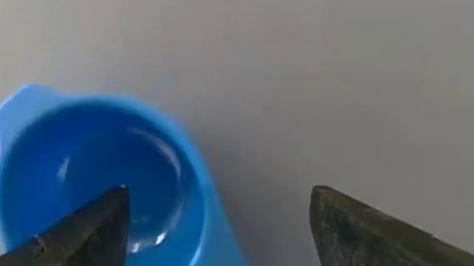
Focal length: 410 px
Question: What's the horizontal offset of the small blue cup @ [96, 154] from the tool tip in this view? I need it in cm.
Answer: Left 4.1 centimeters.

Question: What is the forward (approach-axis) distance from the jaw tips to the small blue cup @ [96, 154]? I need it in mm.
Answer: Around 35 millimeters.

